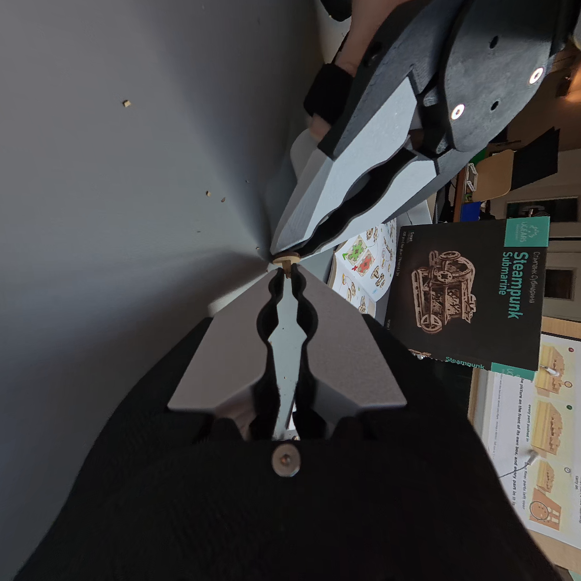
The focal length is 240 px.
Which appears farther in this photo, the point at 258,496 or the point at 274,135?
the point at 274,135

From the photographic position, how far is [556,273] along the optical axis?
3.494 metres

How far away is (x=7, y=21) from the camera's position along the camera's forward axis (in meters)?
0.065

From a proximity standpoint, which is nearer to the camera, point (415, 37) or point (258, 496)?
point (258, 496)

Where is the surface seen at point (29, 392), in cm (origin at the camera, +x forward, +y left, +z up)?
(7.6, 8.1, -3.2)

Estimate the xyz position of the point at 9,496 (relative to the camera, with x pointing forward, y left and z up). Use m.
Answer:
(0.074, 0.086, -0.063)

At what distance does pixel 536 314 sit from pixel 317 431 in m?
0.290

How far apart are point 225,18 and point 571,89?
6.710m

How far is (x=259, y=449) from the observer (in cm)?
5.2

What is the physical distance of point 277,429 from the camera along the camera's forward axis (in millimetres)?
182

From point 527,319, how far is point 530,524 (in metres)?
0.312

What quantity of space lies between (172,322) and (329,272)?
0.487 ft

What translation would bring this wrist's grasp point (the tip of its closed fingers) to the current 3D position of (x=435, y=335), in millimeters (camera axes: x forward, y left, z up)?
(180, -200, -74)

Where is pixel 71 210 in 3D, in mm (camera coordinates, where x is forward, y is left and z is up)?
(80, 71, 26)

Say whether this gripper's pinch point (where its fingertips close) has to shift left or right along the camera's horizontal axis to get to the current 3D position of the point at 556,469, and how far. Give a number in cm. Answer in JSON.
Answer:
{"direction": "right", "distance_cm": 38.6}

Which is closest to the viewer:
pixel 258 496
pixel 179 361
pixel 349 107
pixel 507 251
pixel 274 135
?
pixel 258 496

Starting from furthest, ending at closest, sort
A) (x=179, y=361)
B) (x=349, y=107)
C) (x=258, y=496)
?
(x=349, y=107) > (x=179, y=361) > (x=258, y=496)

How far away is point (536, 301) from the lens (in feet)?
0.933

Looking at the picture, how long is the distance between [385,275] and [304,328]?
0.232 m

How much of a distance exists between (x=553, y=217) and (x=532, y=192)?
1.755ft

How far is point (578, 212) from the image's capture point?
352.4 centimetres

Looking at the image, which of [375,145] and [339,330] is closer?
[339,330]

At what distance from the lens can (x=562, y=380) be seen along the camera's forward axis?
14.79 inches

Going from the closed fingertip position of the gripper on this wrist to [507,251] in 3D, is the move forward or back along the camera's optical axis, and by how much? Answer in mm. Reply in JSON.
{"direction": "forward", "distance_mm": 158}

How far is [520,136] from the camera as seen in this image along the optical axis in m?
4.178

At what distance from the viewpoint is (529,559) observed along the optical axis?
4.1 centimetres

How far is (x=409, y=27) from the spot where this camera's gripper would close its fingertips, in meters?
0.113
